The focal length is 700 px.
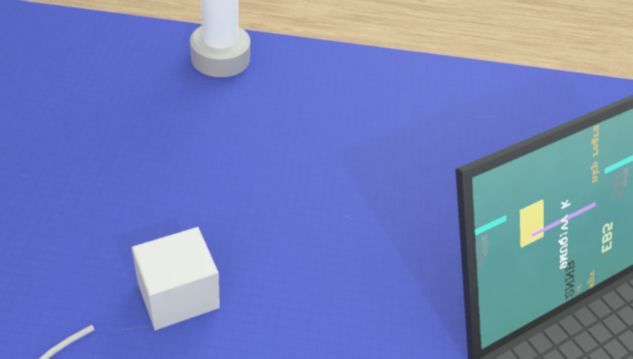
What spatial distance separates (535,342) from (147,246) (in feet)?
1.159

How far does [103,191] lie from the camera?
2.336 feet

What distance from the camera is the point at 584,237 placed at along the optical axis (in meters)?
0.630

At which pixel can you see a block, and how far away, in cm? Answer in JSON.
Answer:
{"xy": [176, 277], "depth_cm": 58.3}

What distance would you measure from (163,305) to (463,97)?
0.460 m

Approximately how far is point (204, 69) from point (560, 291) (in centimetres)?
46.9

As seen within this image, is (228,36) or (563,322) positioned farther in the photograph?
(228,36)

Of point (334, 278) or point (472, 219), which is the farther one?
point (334, 278)

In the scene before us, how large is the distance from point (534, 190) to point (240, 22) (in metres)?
1.949

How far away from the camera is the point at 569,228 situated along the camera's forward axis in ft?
2.019

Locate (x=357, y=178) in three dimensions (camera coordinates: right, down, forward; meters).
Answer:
(0.044, -0.001, 0.755)

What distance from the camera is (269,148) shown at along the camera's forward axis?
773mm

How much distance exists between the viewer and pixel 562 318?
2.115ft

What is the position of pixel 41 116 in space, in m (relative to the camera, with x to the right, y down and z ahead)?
(-0.305, -0.070, 0.775)

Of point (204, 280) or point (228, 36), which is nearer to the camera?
point (204, 280)

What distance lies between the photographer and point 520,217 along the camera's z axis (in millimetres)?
578

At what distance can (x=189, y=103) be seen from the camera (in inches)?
31.88

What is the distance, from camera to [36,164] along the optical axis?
0.728 meters
